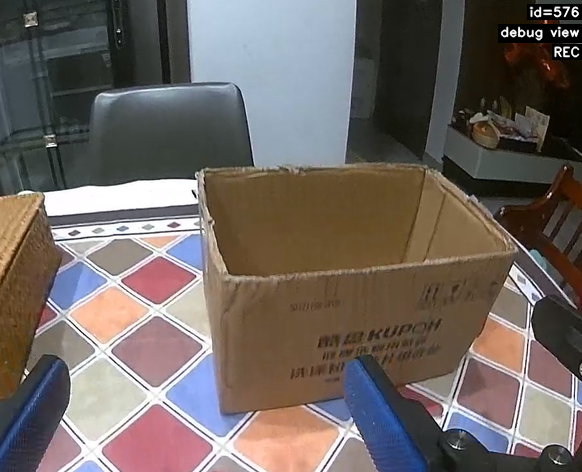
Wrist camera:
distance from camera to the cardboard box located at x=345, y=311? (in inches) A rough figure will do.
10
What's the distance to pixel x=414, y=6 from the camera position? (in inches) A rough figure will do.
104
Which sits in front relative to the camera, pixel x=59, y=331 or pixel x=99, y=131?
pixel x=59, y=331
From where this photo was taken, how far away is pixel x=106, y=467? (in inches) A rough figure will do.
9
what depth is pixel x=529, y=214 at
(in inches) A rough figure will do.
31
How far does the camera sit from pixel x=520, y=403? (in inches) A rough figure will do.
13
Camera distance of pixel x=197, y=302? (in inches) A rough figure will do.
16
